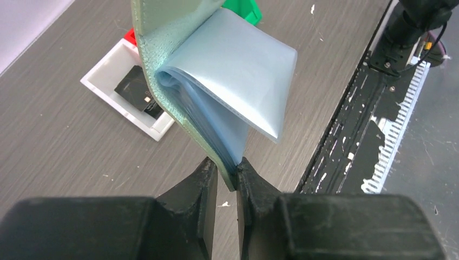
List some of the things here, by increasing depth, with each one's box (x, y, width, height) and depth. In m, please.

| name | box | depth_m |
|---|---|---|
| white plastic tray | [80, 38, 94, 103] | 0.463 |
| black box | [115, 66, 48, 53] | 0.483 |

